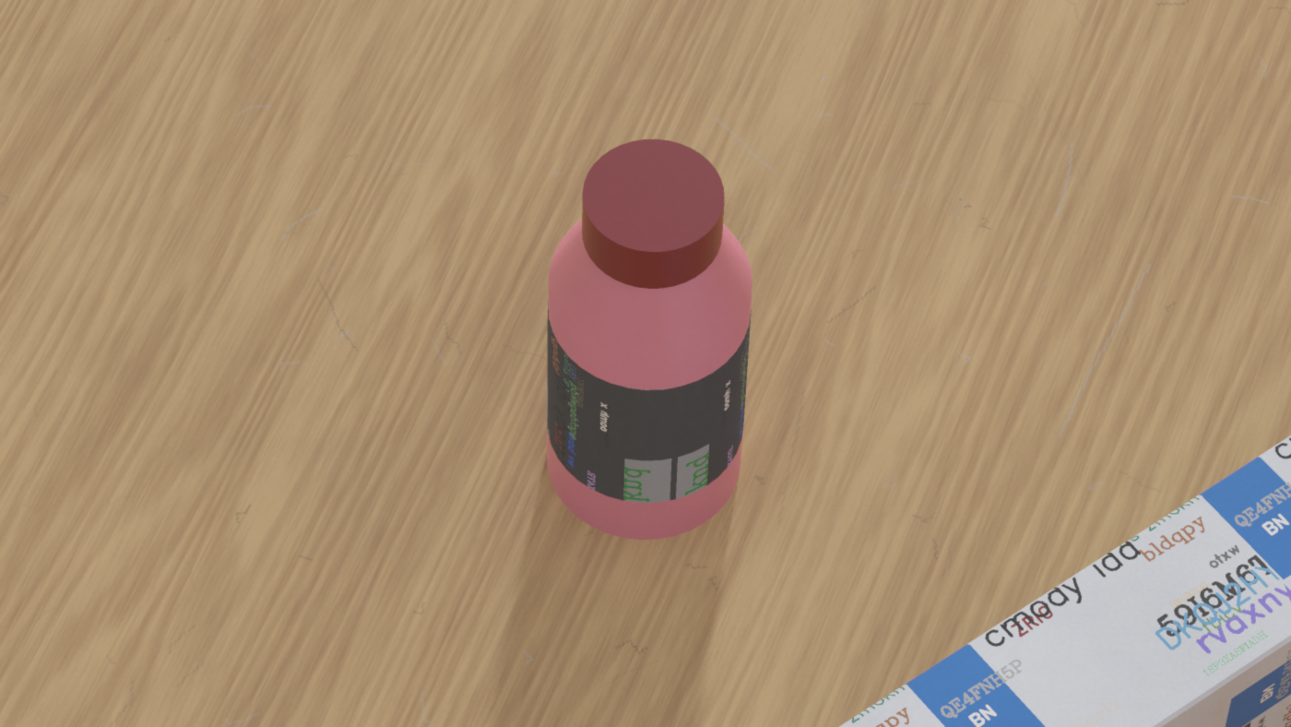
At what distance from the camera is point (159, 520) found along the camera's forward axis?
3.586 feet

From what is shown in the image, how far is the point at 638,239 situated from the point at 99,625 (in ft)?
0.52

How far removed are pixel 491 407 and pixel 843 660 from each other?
104 mm

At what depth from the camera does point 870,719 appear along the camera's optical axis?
1017 mm

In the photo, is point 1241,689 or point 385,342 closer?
point 1241,689

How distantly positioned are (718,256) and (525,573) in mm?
97

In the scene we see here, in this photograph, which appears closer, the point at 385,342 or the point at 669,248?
the point at 669,248

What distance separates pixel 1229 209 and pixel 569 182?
0.16 meters

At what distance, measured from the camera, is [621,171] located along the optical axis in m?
1.03

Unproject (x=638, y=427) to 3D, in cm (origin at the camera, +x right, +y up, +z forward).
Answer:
(-0.2, -1.4, 105.7)

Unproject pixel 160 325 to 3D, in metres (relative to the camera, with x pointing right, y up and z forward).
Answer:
(-0.112, 0.009, 1.125)

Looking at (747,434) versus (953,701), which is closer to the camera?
(953,701)

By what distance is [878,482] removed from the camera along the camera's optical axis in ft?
3.62

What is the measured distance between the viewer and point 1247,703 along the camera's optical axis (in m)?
1.04

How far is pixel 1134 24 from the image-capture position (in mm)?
1183

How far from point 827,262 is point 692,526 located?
0.08 metres

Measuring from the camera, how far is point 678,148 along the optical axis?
103.3 centimetres

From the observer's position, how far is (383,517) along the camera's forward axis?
1.09m

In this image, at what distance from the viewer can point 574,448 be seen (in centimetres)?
107.5

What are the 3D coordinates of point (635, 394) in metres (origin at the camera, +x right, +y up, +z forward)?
(-0.002, -0.007, 1.047)
